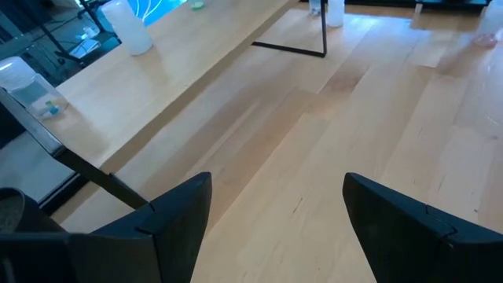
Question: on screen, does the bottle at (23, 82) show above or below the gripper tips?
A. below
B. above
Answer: B. above

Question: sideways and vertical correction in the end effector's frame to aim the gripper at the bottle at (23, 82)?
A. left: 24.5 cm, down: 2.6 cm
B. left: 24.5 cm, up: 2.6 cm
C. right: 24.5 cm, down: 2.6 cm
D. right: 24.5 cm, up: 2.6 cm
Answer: B. left: 24.5 cm, up: 2.6 cm

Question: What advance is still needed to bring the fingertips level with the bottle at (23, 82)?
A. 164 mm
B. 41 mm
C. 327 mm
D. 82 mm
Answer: A. 164 mm

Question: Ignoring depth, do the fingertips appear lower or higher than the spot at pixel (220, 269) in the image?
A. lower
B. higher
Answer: B. higher

